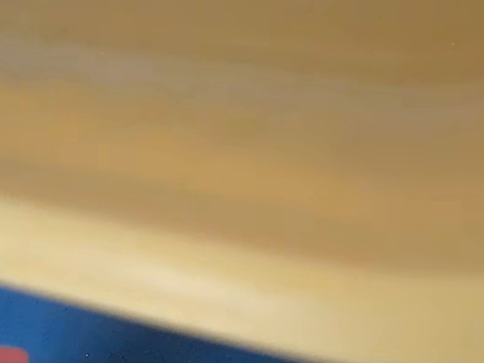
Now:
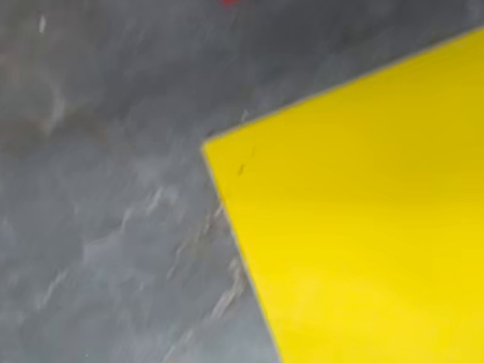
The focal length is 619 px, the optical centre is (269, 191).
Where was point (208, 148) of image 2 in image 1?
out of view
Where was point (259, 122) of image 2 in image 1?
out of view
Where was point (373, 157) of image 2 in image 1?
out of view
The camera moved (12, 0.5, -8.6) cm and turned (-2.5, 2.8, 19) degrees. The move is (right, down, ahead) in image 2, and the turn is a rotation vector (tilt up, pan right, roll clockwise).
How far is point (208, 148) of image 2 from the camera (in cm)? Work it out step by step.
In image 1: out of view, so can't triangulate
Depth ~ 17.1 cm
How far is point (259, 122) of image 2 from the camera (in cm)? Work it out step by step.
In image 1: out of view, so can't triangulate
Depth ~ 16.7 cm
